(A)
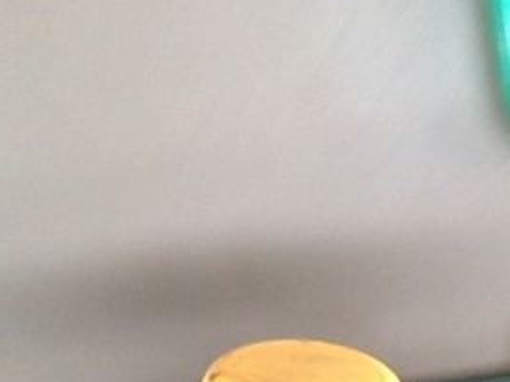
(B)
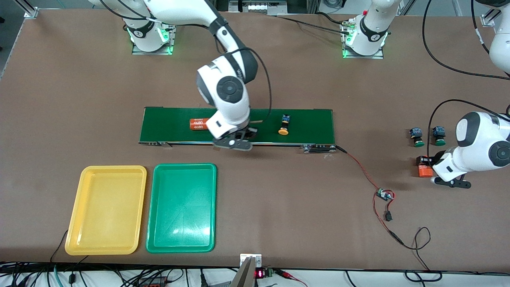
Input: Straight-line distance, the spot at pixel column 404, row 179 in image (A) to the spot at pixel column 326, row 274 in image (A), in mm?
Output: around 47 mm
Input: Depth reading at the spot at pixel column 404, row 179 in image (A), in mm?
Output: around 276 mm
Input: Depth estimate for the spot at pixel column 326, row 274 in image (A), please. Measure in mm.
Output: around 281 mm
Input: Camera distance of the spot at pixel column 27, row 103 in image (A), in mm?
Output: around 288 mm
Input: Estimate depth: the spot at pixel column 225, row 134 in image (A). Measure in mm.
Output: around 281 mm
